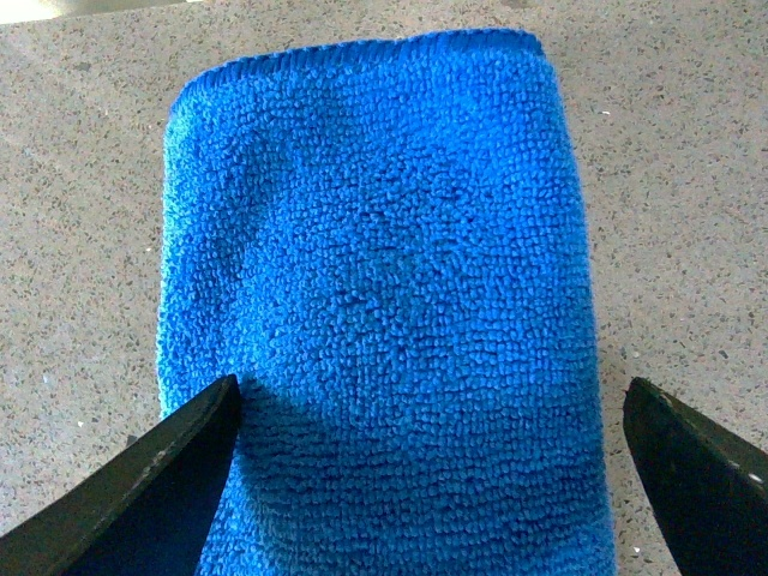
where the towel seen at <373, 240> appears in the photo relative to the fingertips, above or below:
above
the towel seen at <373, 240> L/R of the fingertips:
left
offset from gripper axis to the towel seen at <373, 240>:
left 1 cm, up 3 cm
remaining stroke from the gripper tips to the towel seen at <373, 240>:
1 cm
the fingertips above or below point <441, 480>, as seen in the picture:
above
